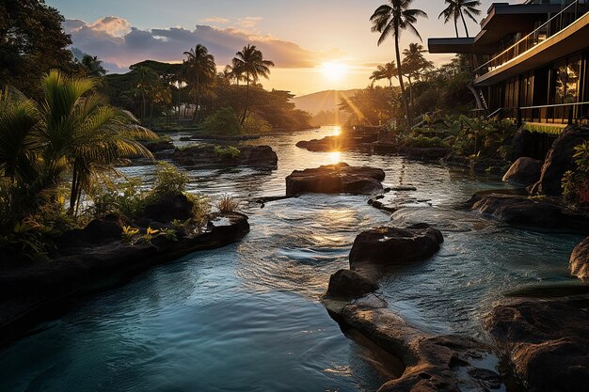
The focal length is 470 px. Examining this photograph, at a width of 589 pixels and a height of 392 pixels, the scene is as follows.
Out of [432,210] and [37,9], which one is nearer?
[432,210]

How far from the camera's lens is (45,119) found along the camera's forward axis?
8.97 metres

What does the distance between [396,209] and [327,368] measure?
9406 mm

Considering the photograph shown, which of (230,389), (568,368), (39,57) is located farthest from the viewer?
(39,57)

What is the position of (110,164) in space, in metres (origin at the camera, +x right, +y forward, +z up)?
(-3.96, 10.02, 0.67)

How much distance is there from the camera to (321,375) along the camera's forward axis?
550 centimetres

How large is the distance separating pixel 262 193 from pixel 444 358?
15.2m

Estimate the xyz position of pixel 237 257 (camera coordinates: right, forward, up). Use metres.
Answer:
(-1.26, 10.34, -1.36)

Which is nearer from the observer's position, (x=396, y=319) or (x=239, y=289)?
(x=396, y=319)

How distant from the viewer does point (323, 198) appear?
1734 cm

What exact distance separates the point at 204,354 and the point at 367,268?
11.9 ft

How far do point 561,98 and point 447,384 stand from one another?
2508cm

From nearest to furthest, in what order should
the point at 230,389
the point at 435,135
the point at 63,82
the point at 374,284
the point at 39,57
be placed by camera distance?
1. the point at 230,389
2. the point at 374,284
3. the point at 63,82
4. the point at 39,57
5. the point at 435,135

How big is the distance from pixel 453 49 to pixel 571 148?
3024 centimetres

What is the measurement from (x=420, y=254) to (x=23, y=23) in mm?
26552

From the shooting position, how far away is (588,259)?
7.97 metres

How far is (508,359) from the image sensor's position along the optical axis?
523cm

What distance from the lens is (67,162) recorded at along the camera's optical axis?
9305 mm

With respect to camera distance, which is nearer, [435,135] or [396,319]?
[396,319]

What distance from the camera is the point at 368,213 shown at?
569 inches

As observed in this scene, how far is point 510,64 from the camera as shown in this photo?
2709 cm

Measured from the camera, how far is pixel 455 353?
512 centimetres

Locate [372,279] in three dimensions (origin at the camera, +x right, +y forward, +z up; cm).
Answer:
(136, 814, -146)
